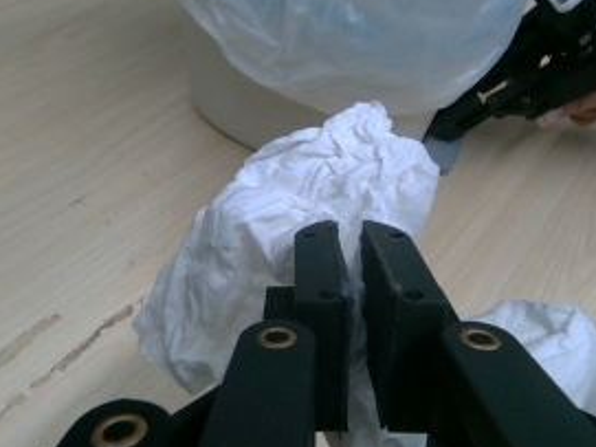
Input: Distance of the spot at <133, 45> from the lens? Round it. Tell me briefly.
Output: Depth: 16 in.
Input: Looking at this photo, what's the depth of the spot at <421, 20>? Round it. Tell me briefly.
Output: It's about 8 in away.
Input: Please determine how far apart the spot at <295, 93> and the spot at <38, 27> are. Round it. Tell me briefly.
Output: It's about 11 in.
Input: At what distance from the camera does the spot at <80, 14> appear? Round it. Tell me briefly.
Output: Depth: 16 in.
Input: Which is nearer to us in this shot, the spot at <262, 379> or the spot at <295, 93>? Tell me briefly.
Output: The spot at <262, 379> sits closer.
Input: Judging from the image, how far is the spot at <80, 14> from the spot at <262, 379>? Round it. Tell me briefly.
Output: Looks like 18 in.
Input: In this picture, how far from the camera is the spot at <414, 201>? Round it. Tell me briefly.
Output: It's roughly 5 in from the lens.
